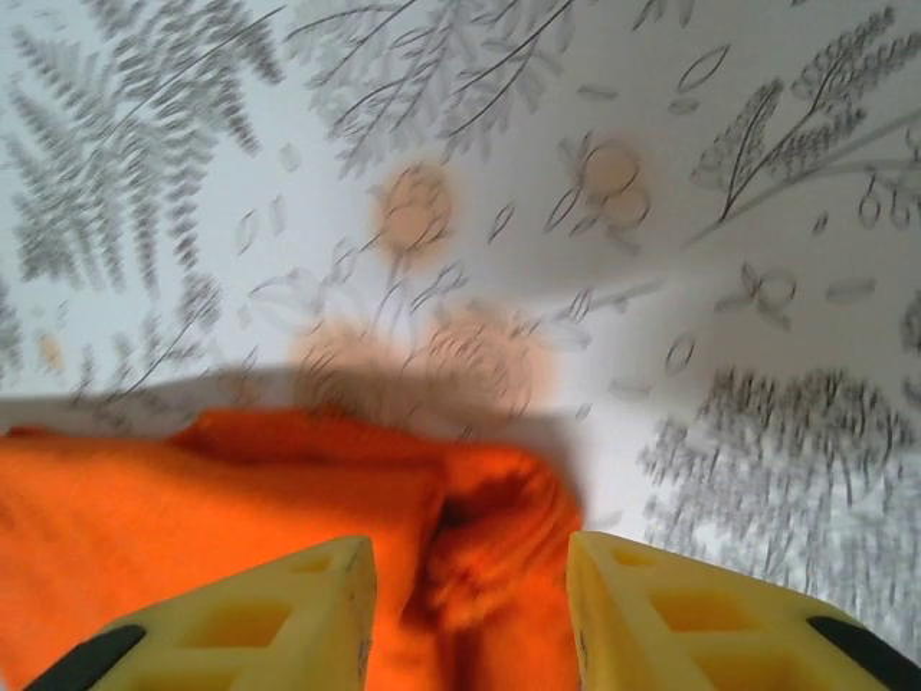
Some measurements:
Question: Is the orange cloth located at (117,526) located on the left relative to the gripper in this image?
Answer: Yes.

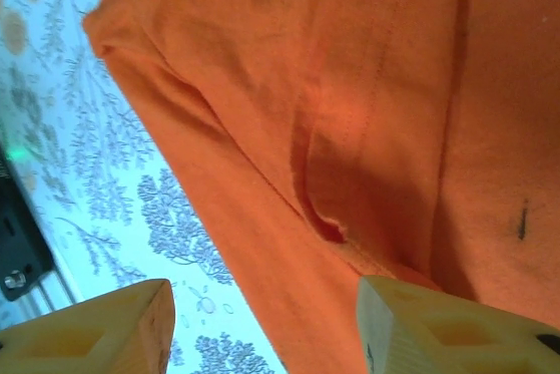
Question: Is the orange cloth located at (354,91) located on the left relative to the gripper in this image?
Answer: No.

